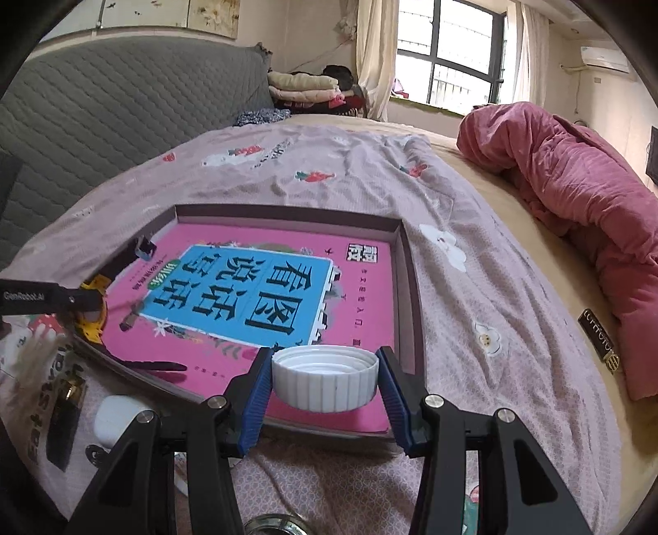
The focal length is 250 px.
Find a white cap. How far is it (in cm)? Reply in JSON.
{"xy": [325, 381], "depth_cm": 8.9}
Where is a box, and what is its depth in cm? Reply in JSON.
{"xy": [407, 264], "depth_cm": 21.1}
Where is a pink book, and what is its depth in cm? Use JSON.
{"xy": [362, 288], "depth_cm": 21.8}
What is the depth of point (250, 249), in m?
0.26
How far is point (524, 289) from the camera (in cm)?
22.5
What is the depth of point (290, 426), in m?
0.10
